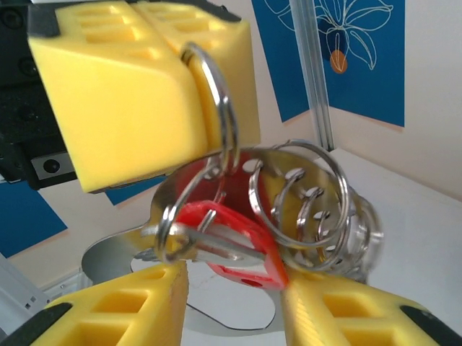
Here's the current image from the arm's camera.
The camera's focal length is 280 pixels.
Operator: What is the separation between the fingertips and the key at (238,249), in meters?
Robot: 0.031 m
